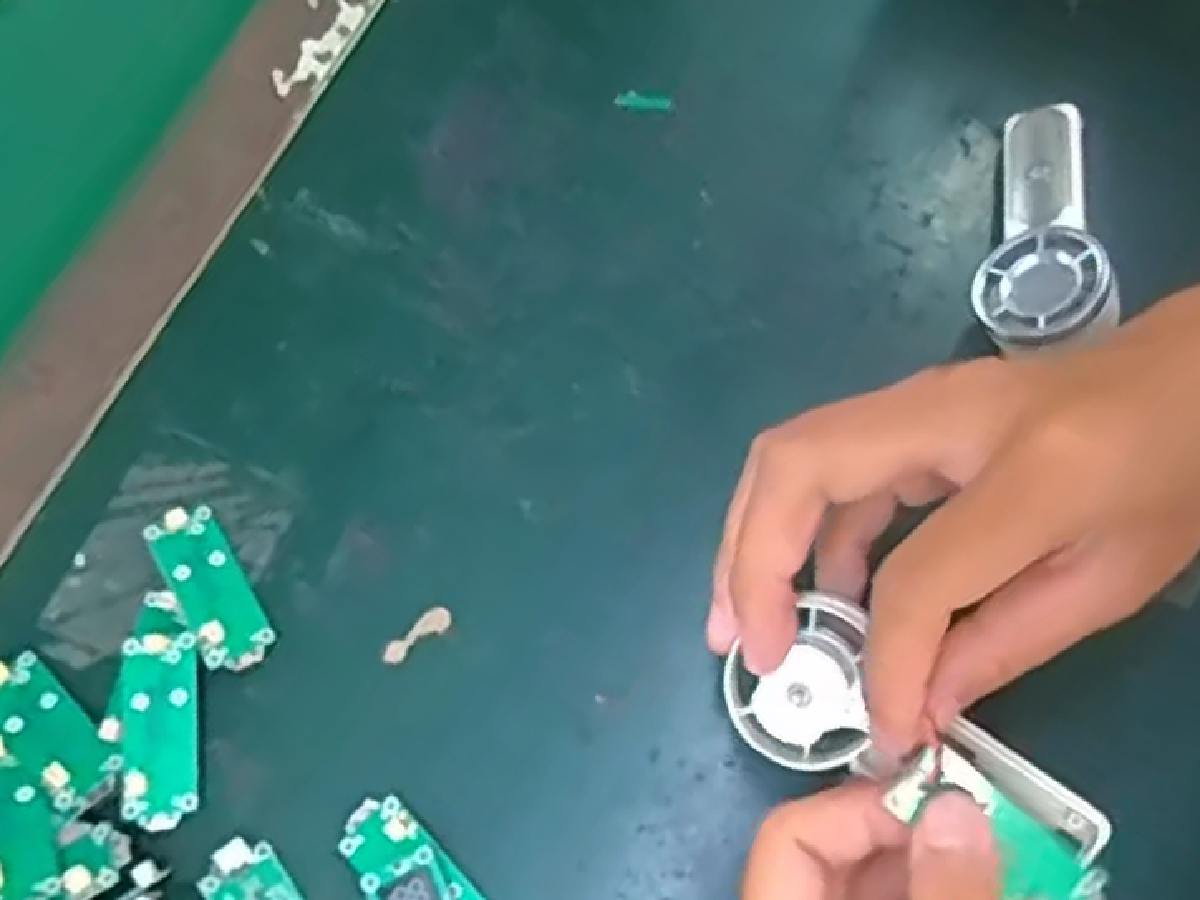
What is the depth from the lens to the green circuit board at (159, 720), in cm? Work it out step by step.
Opposite edges: (154, 631), (154, 835)
True size parallel to the image plane ≈ 5.6 cm
Apparent size = 835 − 631 = 204 px
Focal length ≈ 1210 px
Depth = focal length × true size ÷ apparent size = 1210 × 5.6 ÷ 204 = 33.2 cm
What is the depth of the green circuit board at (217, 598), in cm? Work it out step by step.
Opposite edges: (167, 511), (248, 669)
True size parallel to the image plane ≈ 5.1 cm
Apparent size = √((248 − 167)² + (669 − 511)²) = 178 px
Depth = focal length × true size ÷ apparent size = 1210 × 5.1 ÷ 178 = 34.7 cm
